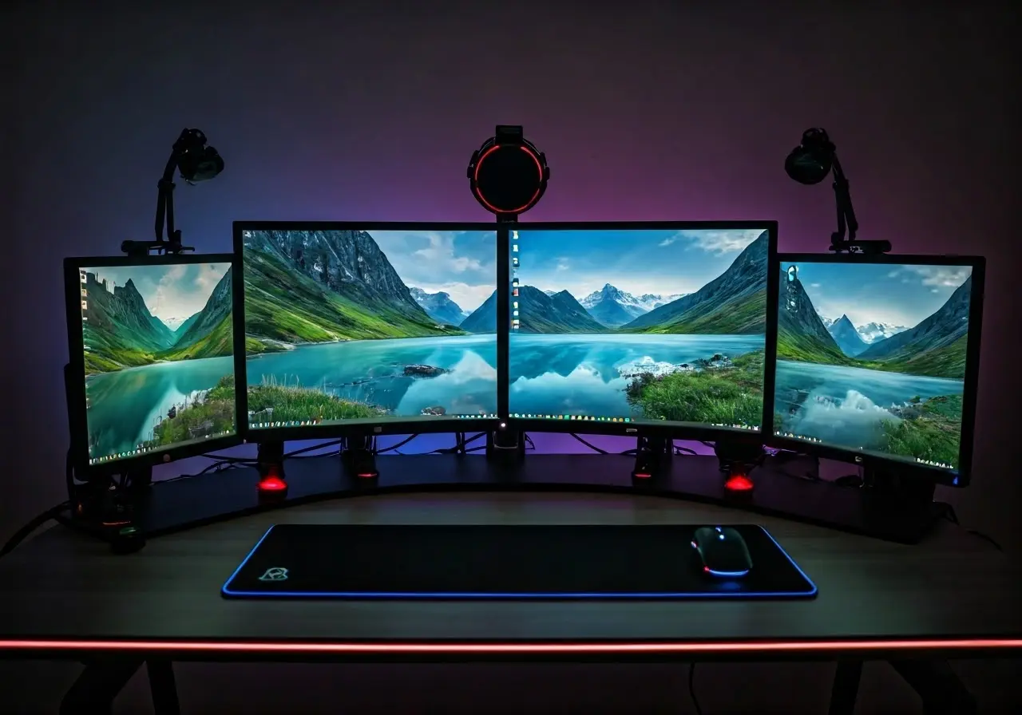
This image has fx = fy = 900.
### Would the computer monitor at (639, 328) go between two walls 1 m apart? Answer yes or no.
yes

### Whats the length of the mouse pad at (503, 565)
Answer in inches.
Roughly 34.7 in at its longest.

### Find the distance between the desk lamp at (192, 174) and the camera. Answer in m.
Close to 1.714 m.

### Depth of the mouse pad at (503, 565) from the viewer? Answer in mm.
The mouse pad at (503, 565) sits about 1391 mm away.

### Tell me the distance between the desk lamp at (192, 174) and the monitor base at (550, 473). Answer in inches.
Somewhere around 35.2 in.

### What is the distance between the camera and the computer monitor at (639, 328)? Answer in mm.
I'd estimate 1745 mm.

